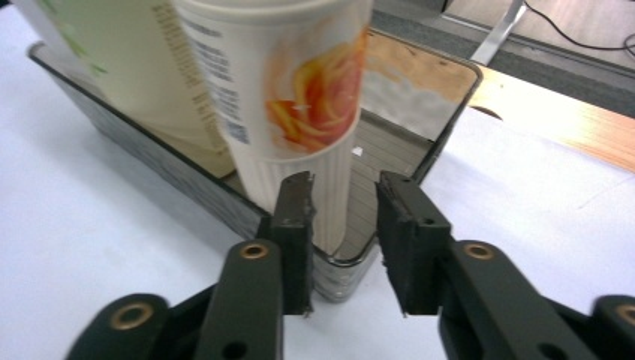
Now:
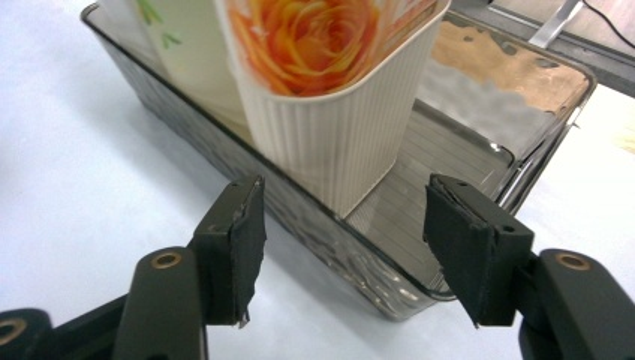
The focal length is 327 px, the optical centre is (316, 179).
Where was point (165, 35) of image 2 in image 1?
[92, 65]
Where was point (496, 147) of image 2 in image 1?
[426, 141]
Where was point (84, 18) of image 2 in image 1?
[31, 55]
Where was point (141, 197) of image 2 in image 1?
[99, 216]
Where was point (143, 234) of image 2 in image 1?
[101, 250]
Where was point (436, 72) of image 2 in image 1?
[363, 79]
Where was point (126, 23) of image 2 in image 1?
[69, 57]
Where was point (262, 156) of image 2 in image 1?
[194, 163]
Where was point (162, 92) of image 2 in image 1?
[108, 116]
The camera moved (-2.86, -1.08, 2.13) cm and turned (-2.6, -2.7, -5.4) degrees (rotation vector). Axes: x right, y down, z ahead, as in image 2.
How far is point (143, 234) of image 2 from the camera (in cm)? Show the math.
Same point in image 1: (101, 250)
Lens distortion: small
Corrected for the turn = (101, 250) rotated by (2.6, 2.7, 5.4) degrees = (119, 214)
Shift in x = 119 − 143 = -24 px
Pixels from centre = 119 − 316 = -197 px
Depth = (focal length × move right − pixels from centre × move ahead) / shift = (327 × (-2.86) − (-197) × 2.13) / (-24) = (-935.22 − (-419.61)) / (-24) = -515.61 / (-24) = 21.5 cm
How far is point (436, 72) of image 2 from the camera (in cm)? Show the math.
Same point in image 1: (363, 79)
Lens distortion: small
Corrected for the turn = (363, 79) rotated by (2.6, 2.7, 5.4) degrees = (390, 67)
Shift in x = 390 − 436 = -46 px
Pixels from centre = 390 − 316 = 74 px
Depth = (focal length × move right − pixels from centre × move ahead) / shift = (327 × (-2.86) − 74 × 2.13) / (-46) = (-935.22 − 157.62) / (-46) = -1092.84 / (-46) = 23.8 cm
